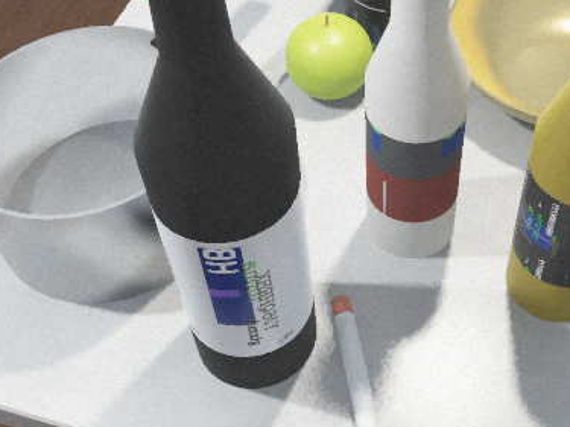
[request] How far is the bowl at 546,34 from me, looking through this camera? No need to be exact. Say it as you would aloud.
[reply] Twenty-seven inches
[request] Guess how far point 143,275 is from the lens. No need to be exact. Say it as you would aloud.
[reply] Twenty-one inches
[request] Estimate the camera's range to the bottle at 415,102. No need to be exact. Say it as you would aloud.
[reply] Eighteen inches
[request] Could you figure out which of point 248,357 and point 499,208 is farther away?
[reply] Point 499,208
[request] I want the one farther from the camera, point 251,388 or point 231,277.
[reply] Point 251,388
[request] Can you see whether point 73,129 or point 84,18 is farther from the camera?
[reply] Point 84,18
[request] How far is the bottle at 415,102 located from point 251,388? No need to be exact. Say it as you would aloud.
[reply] Eight inches
